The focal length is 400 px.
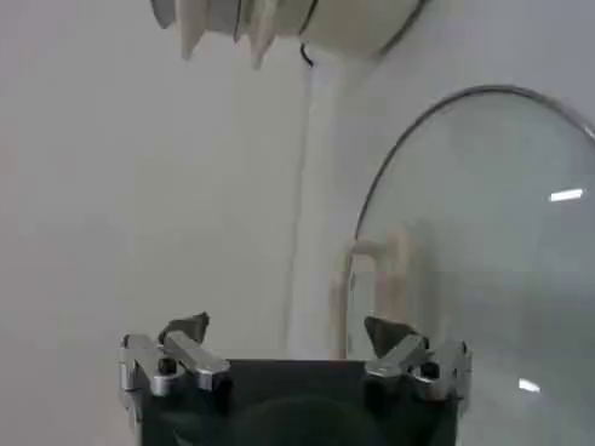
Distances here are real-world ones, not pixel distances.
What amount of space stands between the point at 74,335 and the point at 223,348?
0.23 metres

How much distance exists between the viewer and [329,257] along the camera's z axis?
52.0cm

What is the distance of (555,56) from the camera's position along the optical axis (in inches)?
8.40

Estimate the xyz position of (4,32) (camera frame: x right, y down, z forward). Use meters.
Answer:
(-0.456, -0.297, 0.584)

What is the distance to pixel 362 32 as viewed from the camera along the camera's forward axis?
358mm

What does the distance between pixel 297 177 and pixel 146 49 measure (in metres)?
0.33

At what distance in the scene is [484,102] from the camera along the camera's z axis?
26.1cm

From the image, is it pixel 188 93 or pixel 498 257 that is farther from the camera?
pixel 188 93

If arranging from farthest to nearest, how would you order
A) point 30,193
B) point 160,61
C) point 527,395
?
point 160,61 → point 30,193 → point 527,395

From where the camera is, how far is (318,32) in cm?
35.4

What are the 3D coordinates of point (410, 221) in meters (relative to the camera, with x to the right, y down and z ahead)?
(0.090, -0.002, 0.329)

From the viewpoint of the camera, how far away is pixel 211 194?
0.66 meters

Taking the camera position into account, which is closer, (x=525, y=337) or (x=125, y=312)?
(x=525, y=337)

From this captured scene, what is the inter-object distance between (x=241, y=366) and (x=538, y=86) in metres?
0.21

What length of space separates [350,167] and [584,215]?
296 millimetres

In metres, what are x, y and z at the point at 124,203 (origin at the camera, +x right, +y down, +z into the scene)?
(-0.278, -0.032, 0.620)

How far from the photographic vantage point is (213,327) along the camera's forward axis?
652 millimetres

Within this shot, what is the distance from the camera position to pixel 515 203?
228 mm

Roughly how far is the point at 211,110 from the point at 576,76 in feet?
1.79

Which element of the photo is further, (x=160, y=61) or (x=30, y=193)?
(x=160, y=61)

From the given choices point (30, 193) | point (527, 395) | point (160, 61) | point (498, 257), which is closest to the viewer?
point (527, 395)

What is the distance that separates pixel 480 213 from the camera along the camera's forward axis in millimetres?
253

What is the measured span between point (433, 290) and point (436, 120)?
0.13 m
